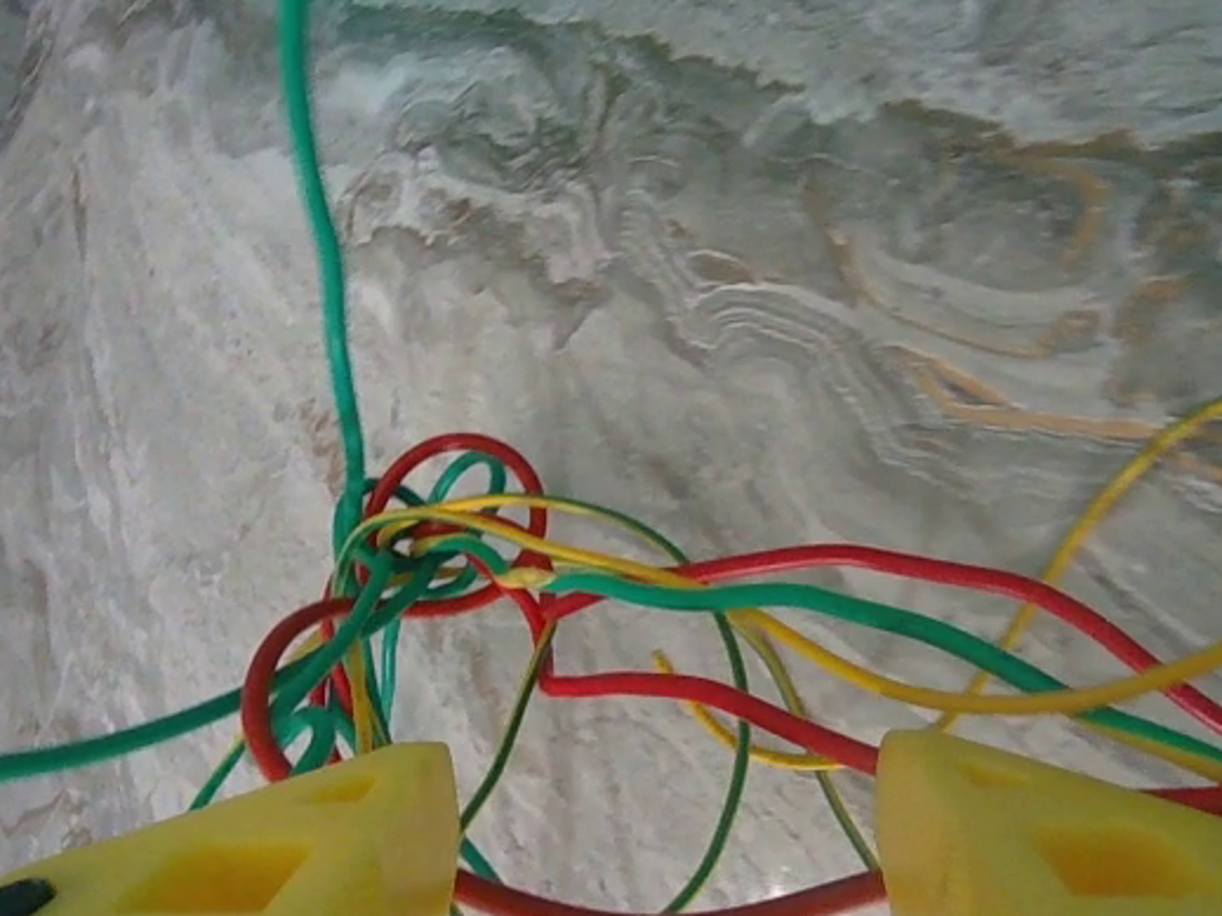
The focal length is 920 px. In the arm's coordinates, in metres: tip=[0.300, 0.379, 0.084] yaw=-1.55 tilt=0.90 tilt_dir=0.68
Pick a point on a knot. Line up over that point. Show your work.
Knot: pixel (432, 552)
Going straight down, the gripper lands at: (918, 731)
Error right in the image ≈ -0.080 m
Error up in the image ≈ 0.032 m
Image right, in the arm's axes = (cos(yaw), sin(yaw)) = (cos(-1.55), sin(-1.55)) = (0.021, -1.000)
Image up, in the arm's axes = (-sin(yaw), cos(yaw)) = (1.000, 0.021)
Move = error right × image right + error up × image up = -0.080 × (0.021, -1.000) + 0.032 × (1.000, 0.021) = (0.030, 0.081) m
Goal = tip + move = (0.300, 0.379) + (0.030, 0.081) = (0.330, 0.460) m
Length of the move = √(0.030² + 0.081²) = 0.086 m
Lined up before moving (within 0.02 m)? 0.086 ≥ 0.02, so no
